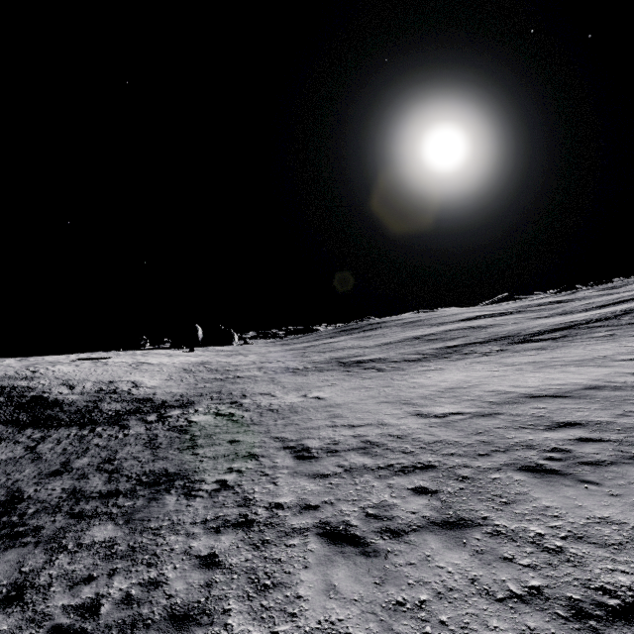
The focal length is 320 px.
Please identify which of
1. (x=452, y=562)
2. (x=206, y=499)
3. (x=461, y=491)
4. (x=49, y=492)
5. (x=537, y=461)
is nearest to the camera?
(x=452, y=562)

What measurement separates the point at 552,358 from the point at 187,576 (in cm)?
1908

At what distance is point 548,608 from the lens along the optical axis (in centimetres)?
346

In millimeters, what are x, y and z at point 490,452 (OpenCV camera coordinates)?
(4066, 3163, 7414)

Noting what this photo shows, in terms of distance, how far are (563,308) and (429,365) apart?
37927 mm

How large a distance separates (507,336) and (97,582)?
30743 mm

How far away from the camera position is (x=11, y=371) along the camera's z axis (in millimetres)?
36312

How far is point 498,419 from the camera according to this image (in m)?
9.43

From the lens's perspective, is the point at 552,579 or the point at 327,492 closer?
the point at 552,579

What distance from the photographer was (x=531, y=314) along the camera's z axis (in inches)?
1892

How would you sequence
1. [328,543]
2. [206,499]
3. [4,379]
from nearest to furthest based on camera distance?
[328,543] < [206,499] < [4,379]

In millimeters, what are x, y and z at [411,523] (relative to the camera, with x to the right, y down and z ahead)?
(1604, 3502, 5375)

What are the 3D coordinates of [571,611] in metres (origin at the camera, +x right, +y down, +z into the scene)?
(2.71, 3.14, 3.38)

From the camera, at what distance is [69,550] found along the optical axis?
270 inches

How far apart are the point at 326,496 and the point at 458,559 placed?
9.94 ft

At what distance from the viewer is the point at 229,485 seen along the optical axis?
843cm

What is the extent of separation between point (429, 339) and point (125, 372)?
119 ft

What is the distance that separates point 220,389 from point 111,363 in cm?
3129

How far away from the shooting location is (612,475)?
566cm

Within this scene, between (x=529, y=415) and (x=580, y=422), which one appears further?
(x=529, y=415)

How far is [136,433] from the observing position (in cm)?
1655

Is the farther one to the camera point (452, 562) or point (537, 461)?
point (537, 461)

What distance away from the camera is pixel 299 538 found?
18.3 ft
